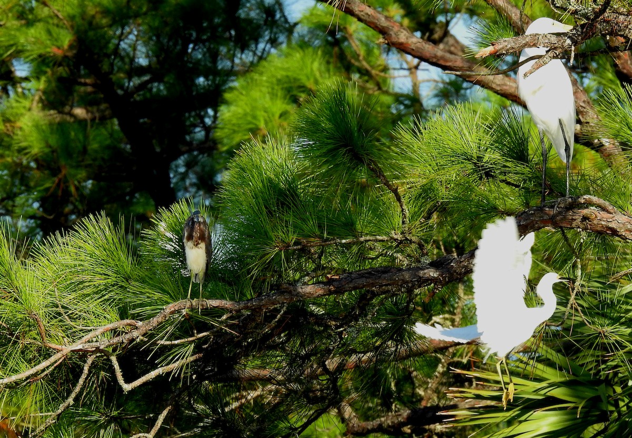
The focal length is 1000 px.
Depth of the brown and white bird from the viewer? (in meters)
3.3 metres
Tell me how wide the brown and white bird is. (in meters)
0.1 metres
